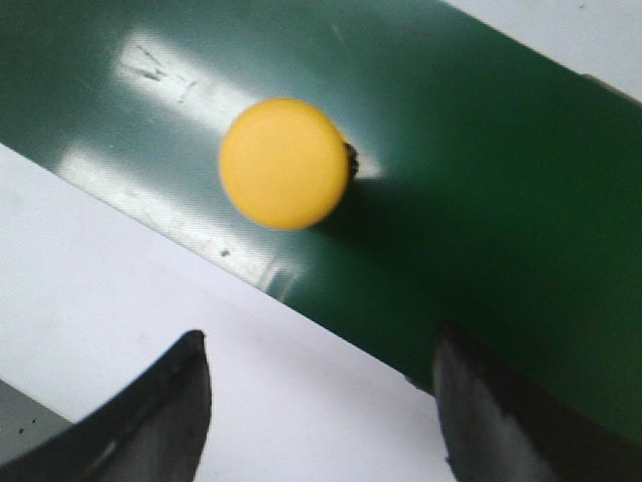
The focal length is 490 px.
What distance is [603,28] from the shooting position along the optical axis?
0.848 feet

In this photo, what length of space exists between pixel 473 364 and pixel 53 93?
8.50 inches

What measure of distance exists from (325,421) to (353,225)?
140mm

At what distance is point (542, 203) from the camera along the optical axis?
20.9 centimetres

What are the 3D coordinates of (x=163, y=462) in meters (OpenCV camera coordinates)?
(-0.027, 0.040, 0.086)

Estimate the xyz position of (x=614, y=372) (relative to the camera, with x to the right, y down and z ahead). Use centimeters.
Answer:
(12.6, 6.1, 21.2)

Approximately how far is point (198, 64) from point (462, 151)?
12.0 centimetres

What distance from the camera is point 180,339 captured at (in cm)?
10.5

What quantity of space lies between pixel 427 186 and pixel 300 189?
0.408 feet

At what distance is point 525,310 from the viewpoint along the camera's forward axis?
213 mm

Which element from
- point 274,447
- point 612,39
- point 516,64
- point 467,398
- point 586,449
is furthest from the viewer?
point 274,447

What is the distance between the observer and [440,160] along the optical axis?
0.211 metres

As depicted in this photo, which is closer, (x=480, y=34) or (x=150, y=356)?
(x=480, y=34)

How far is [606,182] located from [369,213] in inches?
3.85

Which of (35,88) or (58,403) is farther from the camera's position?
(58,403)

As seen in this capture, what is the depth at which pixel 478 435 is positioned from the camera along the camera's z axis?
9.1 centimetres

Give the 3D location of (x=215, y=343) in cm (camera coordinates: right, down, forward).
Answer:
(-6.2, 6.9, 29.7)

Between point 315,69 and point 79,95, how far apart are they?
4.19 inches

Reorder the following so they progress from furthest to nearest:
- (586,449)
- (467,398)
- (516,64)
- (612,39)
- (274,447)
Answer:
(274,447)
(612,39)
(516,64)
(467,398)
(586,449)

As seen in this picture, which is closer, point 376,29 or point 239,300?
point 376,29

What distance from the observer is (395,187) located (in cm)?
21.3

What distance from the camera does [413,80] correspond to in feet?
0.686

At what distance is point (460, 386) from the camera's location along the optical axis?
0.099 metres
